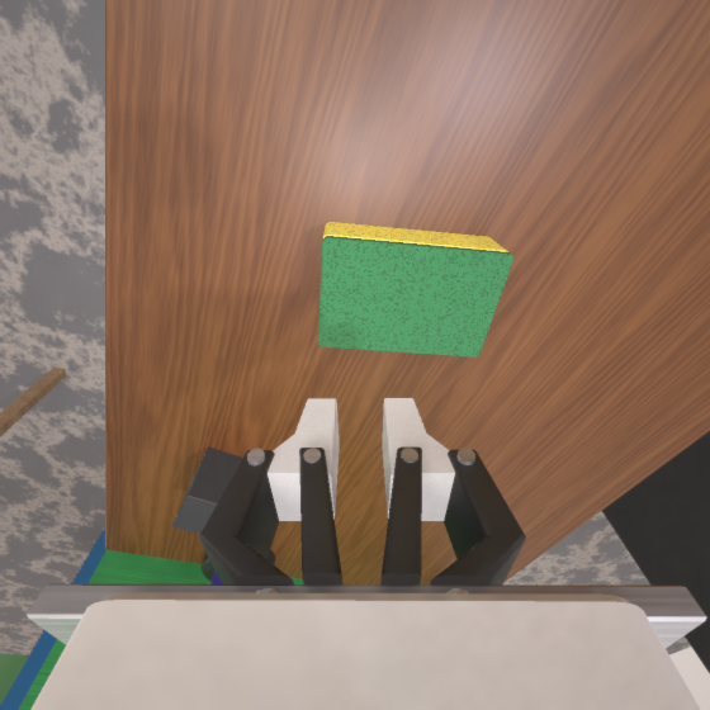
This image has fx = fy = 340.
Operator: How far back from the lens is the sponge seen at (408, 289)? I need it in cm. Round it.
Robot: Roughly 21cm.
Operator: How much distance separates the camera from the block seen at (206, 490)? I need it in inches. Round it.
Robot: Roughly 12in.
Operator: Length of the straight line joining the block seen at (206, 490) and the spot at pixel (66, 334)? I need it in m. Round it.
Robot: Roughly 1.30m.
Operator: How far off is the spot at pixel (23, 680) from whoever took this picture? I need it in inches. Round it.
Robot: Roughly 41in.
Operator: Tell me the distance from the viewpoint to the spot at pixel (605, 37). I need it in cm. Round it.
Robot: Roughly 17cm.
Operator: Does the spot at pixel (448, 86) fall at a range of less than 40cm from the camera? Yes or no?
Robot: Yes.
